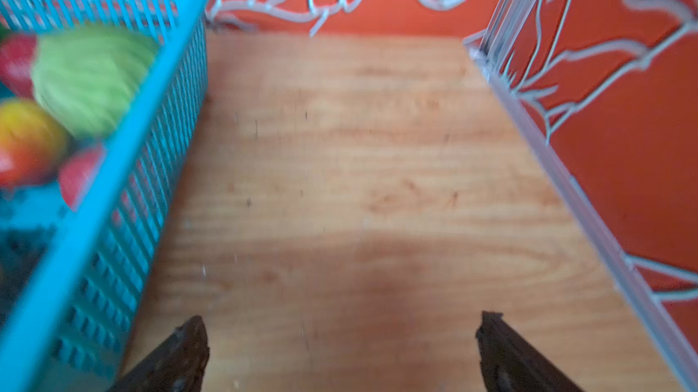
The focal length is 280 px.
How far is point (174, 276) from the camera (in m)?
0.193
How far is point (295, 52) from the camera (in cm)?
38.2
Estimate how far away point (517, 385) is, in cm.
7.5
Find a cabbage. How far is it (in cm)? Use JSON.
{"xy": [89, 71], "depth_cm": 20.2}
